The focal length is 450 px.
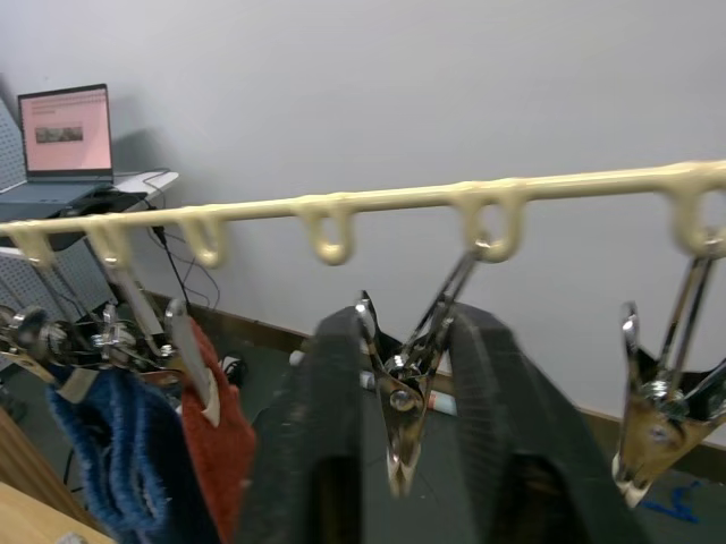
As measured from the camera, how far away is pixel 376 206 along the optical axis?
96 mm

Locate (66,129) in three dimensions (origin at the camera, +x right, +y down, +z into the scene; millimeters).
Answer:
(-767, -360, 1130)

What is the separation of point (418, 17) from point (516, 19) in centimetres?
15.9

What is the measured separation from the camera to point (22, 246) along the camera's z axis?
13.5 cm

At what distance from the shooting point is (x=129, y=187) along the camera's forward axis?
1.036 meters

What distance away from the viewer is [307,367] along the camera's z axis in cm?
7.7

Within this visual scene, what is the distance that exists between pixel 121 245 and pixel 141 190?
1000mm

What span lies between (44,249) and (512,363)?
0.464 feet

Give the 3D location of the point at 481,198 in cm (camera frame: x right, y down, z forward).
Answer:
(2.4, -1.4, 8.9)

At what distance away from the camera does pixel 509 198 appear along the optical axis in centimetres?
8.7

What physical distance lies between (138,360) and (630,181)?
0.148m

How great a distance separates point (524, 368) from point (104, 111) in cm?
126.9

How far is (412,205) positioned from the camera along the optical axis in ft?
0.313

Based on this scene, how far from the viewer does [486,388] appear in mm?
70

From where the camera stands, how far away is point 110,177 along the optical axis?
3.565 feet

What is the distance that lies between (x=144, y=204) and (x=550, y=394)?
1.052 metres

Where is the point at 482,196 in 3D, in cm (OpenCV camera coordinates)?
(2.4, -1.4, 8.8)

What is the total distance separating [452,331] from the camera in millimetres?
93
